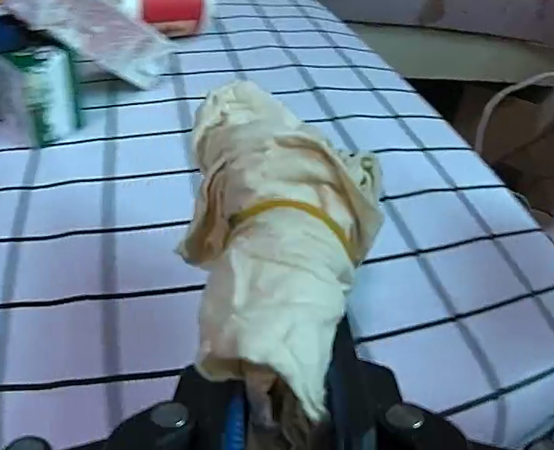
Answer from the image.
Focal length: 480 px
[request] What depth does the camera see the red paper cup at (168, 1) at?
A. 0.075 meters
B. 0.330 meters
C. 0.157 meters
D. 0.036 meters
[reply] B
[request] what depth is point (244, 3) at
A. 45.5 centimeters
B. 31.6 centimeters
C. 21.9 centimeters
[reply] A
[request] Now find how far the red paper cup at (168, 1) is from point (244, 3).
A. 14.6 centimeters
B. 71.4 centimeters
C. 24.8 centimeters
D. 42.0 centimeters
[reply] A
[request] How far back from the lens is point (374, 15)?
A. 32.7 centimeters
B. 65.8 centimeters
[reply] B
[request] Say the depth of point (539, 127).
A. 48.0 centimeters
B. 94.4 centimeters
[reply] B
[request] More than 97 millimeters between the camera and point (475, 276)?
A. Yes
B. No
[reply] A
